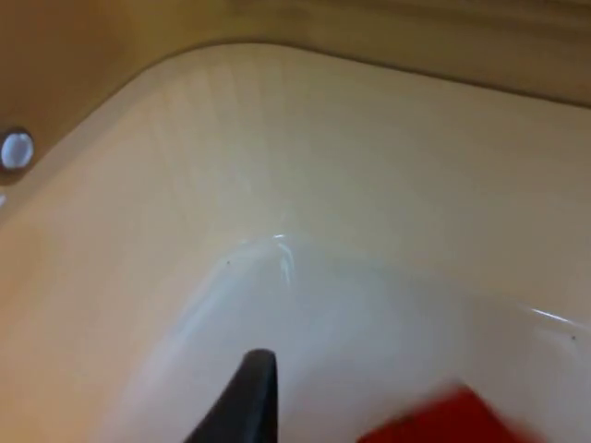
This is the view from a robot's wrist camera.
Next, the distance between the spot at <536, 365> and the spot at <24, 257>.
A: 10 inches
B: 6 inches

A

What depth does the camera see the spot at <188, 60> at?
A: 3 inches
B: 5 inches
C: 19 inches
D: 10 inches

D

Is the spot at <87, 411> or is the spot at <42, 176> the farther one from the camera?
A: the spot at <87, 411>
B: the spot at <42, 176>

A

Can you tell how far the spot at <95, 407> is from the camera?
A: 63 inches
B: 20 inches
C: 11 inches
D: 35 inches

C

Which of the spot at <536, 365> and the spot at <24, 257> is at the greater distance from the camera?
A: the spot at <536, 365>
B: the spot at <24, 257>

A

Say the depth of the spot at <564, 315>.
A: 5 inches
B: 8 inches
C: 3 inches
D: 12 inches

D

